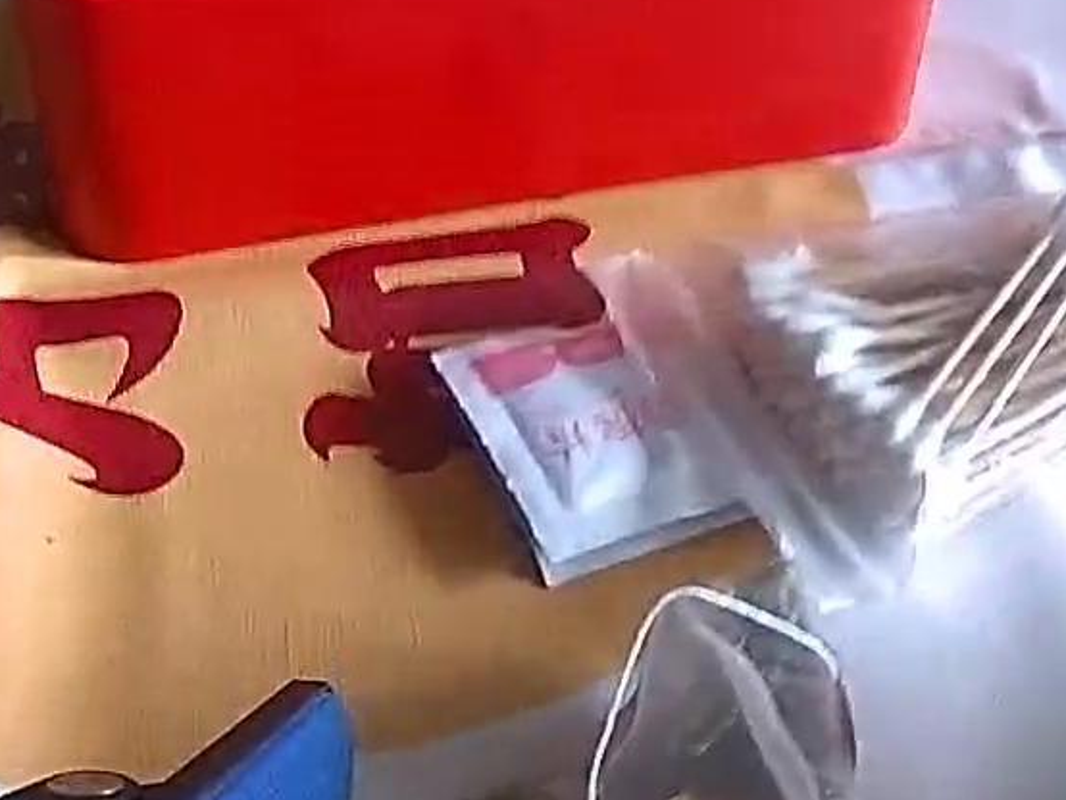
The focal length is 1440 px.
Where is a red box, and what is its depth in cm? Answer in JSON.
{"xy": [482, 60], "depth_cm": 24.8}
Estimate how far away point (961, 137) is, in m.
0.307
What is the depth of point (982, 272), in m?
0.236
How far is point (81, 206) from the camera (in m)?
0.241
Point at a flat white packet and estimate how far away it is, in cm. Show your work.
Pixel: (570, 456)
Endpoints: (498, 484), (667, 396)
Size in pixels = sqrt((667 - 498)**2 + (484 - 396)**2) = 191 px
Actual size ~ 3.0 cm
Depth = focal length * actual size / size in pixels = 1440 * 3.0 / 191 = 22.6 cm
